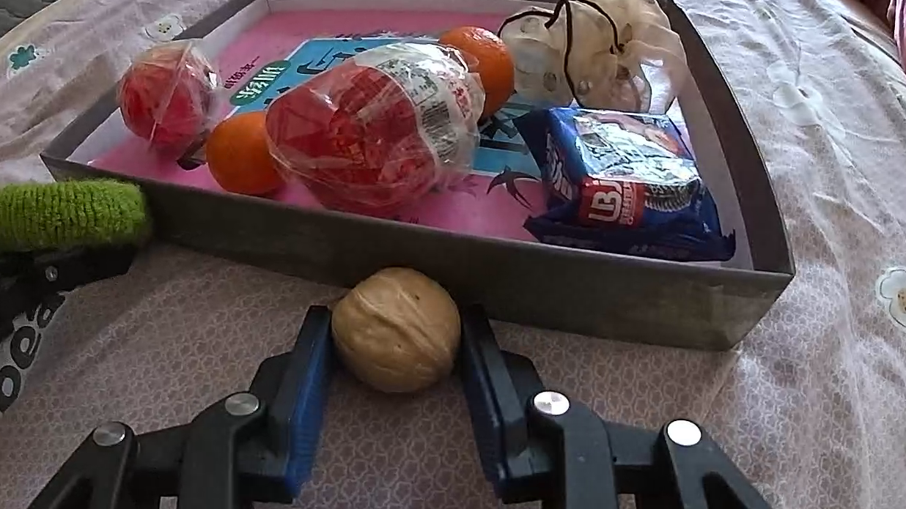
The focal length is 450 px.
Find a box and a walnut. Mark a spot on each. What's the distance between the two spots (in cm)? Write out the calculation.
Box: at (550, 277), depth ≈ 10.9 cm
Walnut: at (396, 328), depth ≈ 10.4 cm
Offset across the image ≈ 4.1 cm
Depth offset = 10.9 - 10.4 = 0.5 cm
Distance = √(offset across the image² + depth offset²) = √(4.1² + 0.5²) = 4.1 cm
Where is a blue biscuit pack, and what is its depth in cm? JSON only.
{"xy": [623, 181], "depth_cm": 11.6}
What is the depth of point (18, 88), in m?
0.311
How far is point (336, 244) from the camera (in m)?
0.127
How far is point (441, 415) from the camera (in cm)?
10.8
